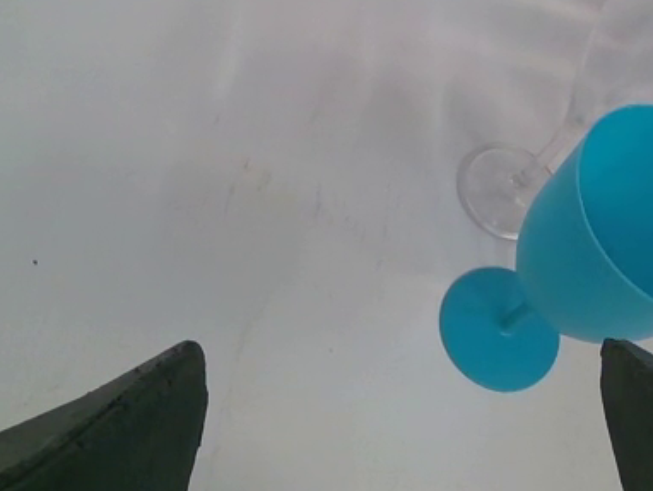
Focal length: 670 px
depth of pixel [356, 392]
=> ~349 mm.
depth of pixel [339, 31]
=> ~443 mm.
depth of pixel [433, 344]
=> ~367 mm.
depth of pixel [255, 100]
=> ~410 mm.
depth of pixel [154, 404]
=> ~122 mm.
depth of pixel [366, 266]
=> ~379 mm.
